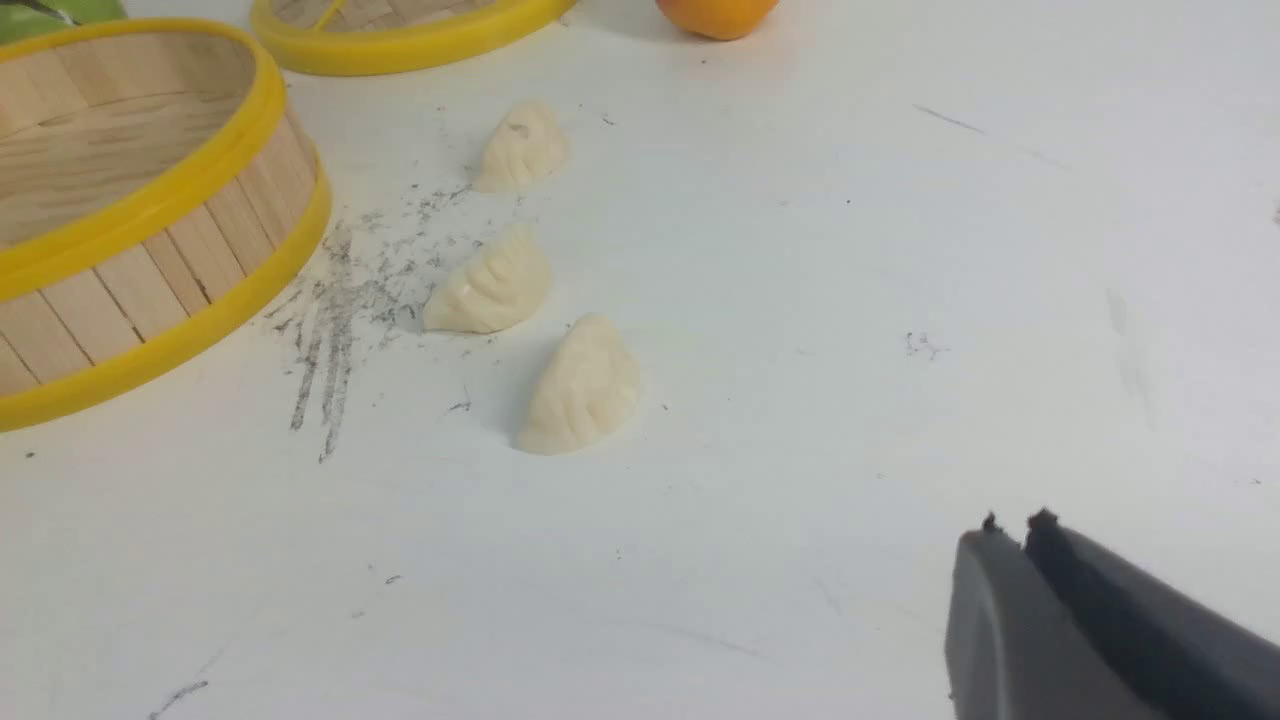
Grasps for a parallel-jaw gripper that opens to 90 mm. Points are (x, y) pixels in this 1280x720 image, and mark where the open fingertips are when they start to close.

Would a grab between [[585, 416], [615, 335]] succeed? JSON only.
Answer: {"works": false, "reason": "finger_hits_object"}

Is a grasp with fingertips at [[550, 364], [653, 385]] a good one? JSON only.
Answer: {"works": true}

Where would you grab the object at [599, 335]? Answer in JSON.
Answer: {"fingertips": [[559, 325], [624, 448]]}

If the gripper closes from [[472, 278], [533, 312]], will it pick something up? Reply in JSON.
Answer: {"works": true}

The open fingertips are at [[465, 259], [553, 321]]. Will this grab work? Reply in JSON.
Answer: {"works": true}

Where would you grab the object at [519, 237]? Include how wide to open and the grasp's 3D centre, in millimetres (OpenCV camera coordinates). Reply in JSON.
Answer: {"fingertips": [[461, 258], [542, 336]], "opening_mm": 68, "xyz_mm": [-63, -32, 358]}

